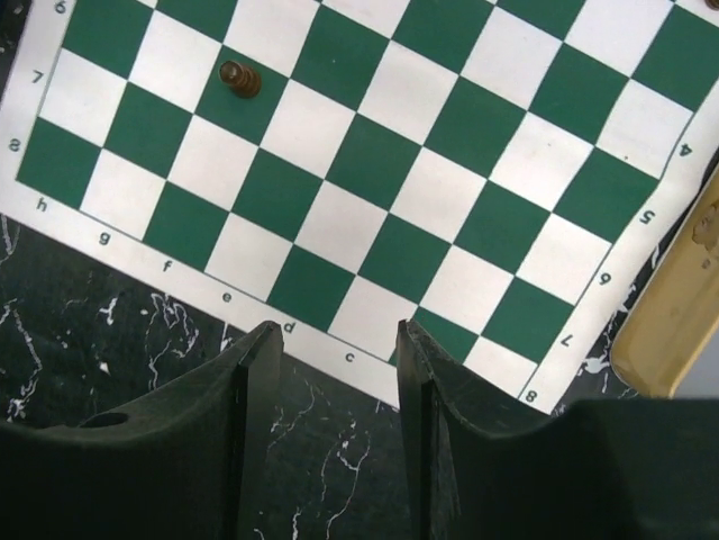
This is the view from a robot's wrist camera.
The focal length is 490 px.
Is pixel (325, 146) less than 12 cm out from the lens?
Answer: no
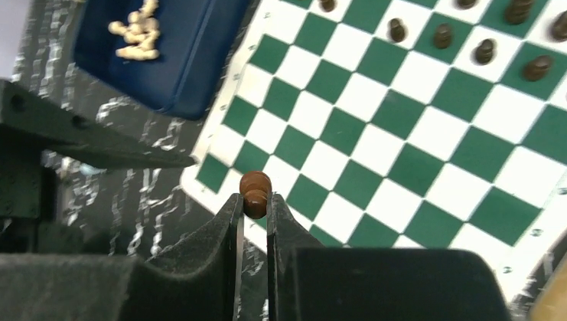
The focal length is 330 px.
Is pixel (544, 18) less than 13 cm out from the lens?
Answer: no
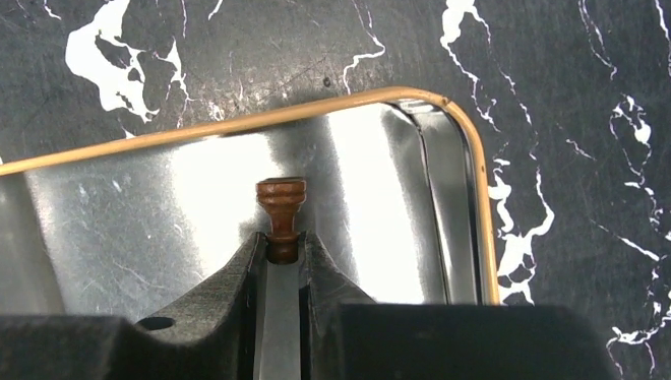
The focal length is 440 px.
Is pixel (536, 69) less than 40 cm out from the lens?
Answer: yes
